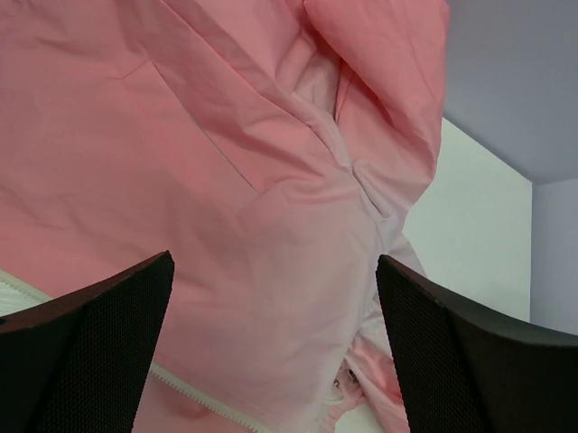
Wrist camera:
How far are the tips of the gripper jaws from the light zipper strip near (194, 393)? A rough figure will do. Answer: Distance is 21cm.
